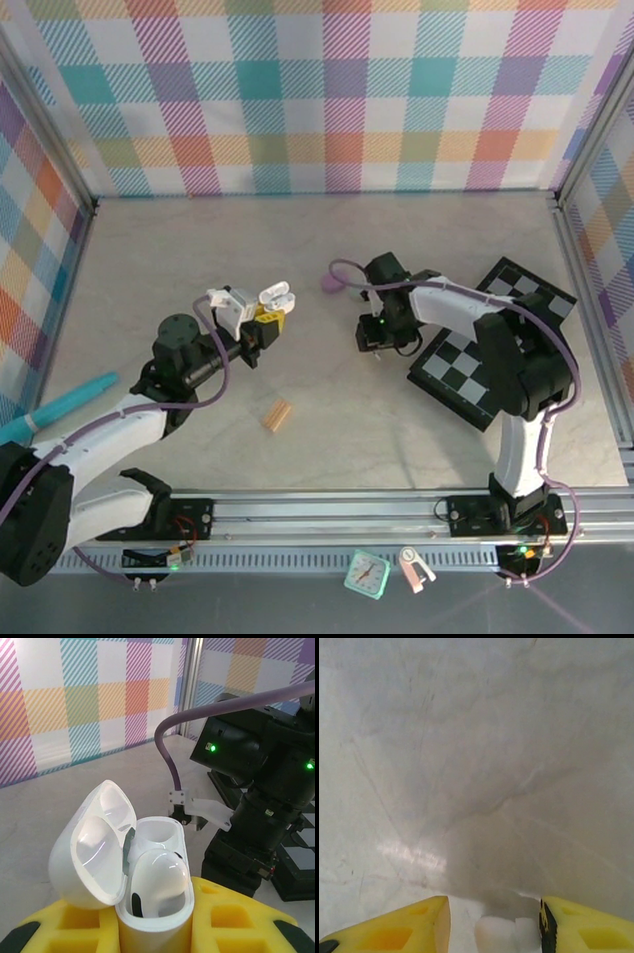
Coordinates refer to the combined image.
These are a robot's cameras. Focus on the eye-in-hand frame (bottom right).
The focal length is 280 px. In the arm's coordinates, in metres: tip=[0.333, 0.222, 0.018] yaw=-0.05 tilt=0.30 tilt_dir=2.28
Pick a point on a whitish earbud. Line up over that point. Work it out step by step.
Whitish earbud: at (499, 935)
Going straight down, the gripper lands at: (497, 901)
Error right in the image ≈ 0.001 m
Error up in the image ≈ -0.010 m
Image right, in the arm's axes = (cos(yaw), sin(yaw)) = (cos(-0.05), sin(-0.05)) = (0.999, -0.050)
Image up, in the arm's axes = (-sin(yaw), cos(yaw)) = (0.050, 0.999)
Move = error right · image right + error up · image up = 0.001 · (0.999, -0.050) + (-0.010) · (0.050, 0.999) = (0.000, -0.010) m
Goal = tip + move = (0.333, 0.222) + (0.000, -0.010) = (0.333, 0.212) m
Length of the move = √(0.000² + (-0.010)²) = 0.010 m
Lined up to begin with (within 0.02 m)? 0.010 < 0.02, so yes
